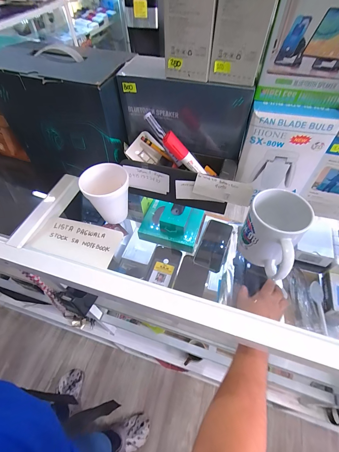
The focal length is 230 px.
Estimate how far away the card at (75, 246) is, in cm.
41.4
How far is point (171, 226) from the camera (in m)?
0.65
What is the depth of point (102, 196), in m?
0.36
